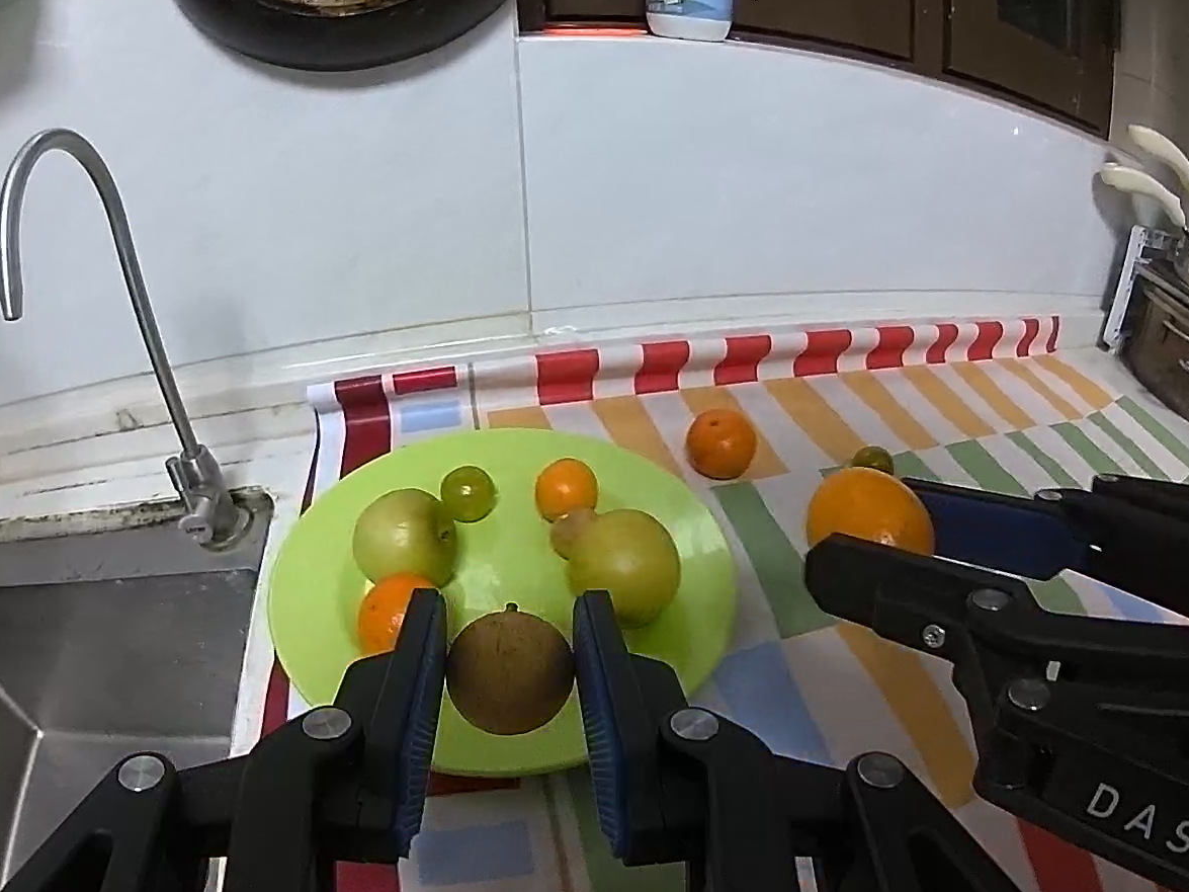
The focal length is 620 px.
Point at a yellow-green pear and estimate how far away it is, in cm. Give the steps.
Pixel: (623, 565)
Opposite edges: (584, 531), (673, 600)
Size in pixels = sqrt((673 - 584)**2 + (600 - 531)**2) = 113 px
Actual size ~ 4.9 cm
Distance = focal length * actual size / size in pixels = 620 * 4.9 / 113 = 26.9 cm
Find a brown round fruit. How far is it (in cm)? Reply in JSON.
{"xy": [512, 671], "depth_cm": 11.0}
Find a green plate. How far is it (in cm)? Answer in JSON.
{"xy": [704, 573], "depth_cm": 27.6}
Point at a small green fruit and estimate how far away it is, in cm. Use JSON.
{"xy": [466, 494], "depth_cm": 32.3}
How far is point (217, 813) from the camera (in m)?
0.065
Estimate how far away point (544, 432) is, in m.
0.372
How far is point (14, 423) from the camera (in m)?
0.387
